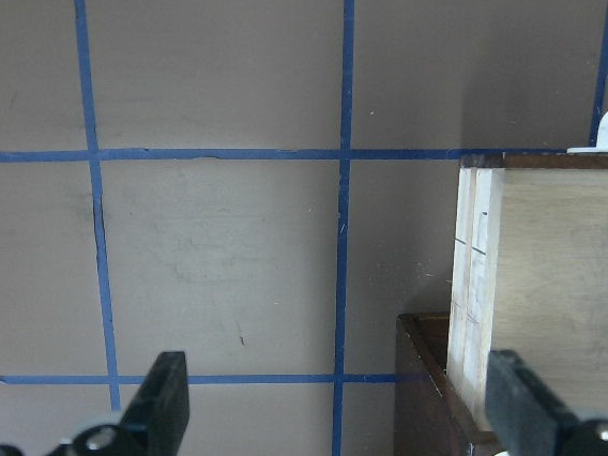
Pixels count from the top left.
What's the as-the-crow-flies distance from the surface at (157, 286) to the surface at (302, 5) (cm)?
Approximately 30.2 centimetres.
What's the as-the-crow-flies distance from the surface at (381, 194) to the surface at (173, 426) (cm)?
Approximately 38.8 centimetres.
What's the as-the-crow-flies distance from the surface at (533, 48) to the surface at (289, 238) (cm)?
Approximately 28.9 centimetres.
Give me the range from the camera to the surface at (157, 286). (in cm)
Close to 50.4 centimetres.
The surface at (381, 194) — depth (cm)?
49.1 centimetres, roughly.
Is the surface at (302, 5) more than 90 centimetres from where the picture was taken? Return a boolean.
False
